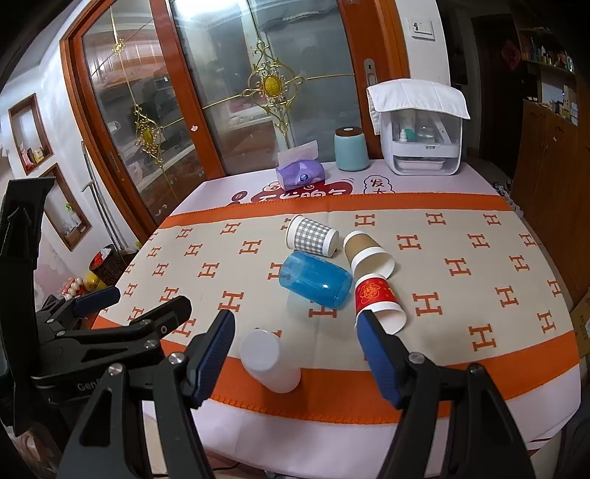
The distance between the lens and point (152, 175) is 1373 mm.
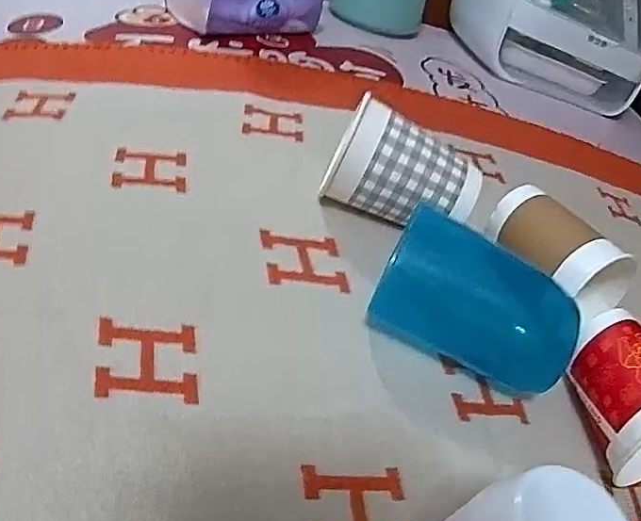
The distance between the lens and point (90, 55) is 460 mm.
